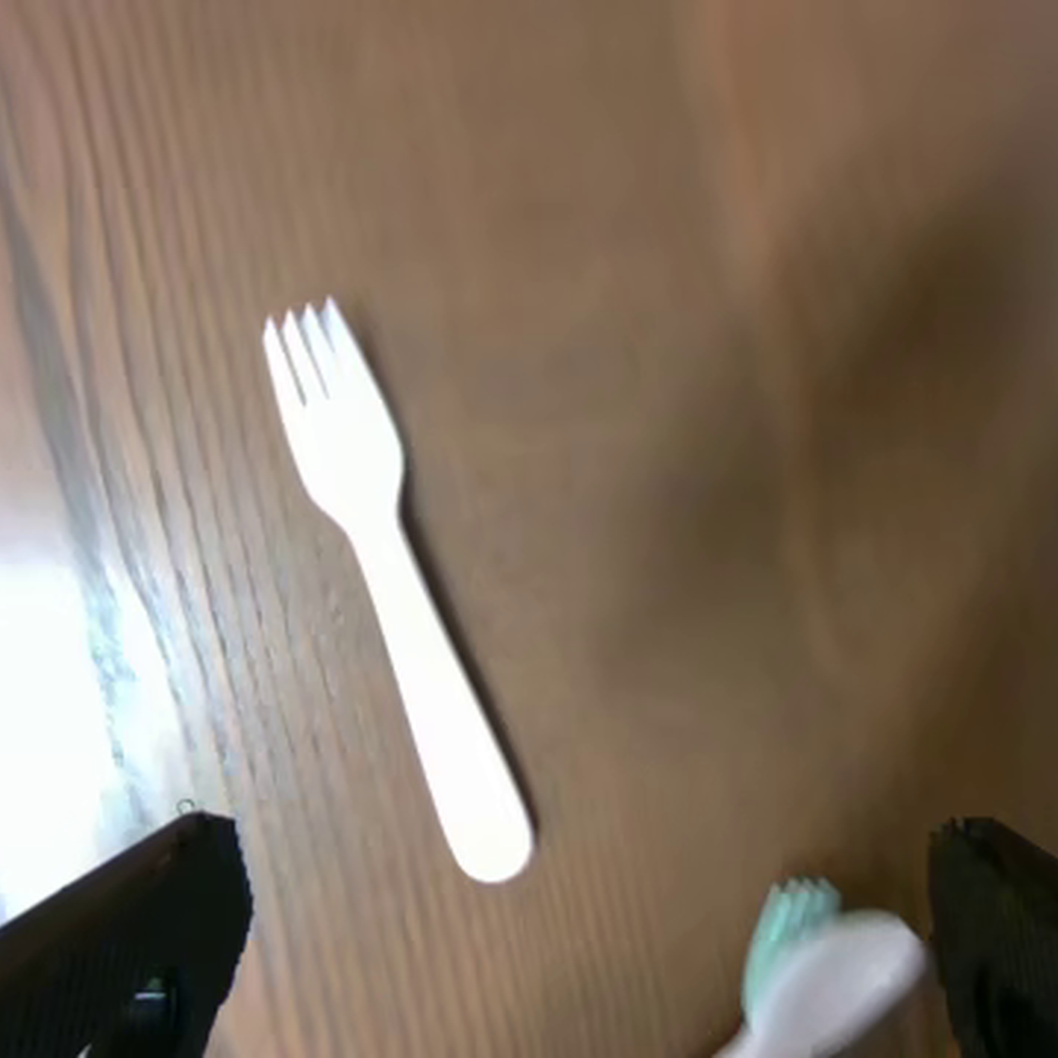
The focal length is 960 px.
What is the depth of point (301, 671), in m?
0.26
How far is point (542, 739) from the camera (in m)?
0.27
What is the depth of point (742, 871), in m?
0.29
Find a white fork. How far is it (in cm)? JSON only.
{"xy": [339, 424], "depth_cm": 26.0}
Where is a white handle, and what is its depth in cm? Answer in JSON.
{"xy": [462, 762], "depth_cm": 26.8}
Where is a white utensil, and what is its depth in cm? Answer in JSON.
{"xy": [847, 971], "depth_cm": 28.2}
